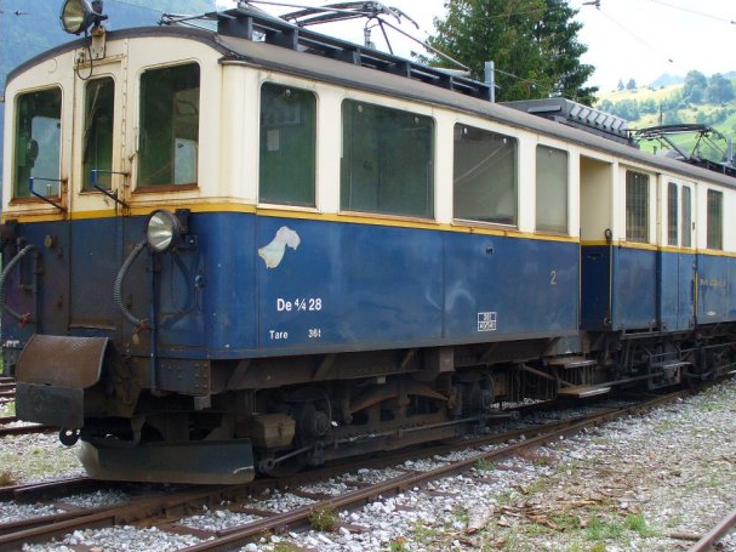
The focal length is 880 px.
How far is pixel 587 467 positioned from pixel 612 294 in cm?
295

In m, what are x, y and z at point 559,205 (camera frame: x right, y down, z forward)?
(2.13, -0.78, 9.75)

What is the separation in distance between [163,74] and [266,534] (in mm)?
3322

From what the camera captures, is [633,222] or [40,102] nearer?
[40,102]

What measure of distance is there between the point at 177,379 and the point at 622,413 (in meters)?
7.19

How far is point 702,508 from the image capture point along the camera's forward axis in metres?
7.06

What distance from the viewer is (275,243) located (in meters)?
6.28

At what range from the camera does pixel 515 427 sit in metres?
10.4

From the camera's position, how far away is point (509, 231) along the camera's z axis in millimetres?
8806

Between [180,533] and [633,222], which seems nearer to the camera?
[180,533]

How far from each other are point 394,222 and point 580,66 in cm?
2532

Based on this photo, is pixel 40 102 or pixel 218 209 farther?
pixel 40 102

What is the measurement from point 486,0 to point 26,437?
1712 centimetres

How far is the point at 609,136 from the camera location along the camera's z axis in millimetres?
12161

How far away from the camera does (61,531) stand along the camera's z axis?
5756 mm

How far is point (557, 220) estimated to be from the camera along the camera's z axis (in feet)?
31.9

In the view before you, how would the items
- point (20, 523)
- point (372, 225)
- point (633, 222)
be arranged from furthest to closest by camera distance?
point (633, 222) > point (372, 225) > point (20, 523)

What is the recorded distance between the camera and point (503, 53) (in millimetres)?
21948

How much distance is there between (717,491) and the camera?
7598 mm

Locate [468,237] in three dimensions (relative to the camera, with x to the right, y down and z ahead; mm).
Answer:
(940, -363, 8189)

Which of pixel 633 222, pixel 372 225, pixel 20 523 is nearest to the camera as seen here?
pixel 20 523

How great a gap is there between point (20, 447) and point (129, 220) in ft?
12.5

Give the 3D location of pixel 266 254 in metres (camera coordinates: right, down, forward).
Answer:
(-0.72, -0.15, 6.21)
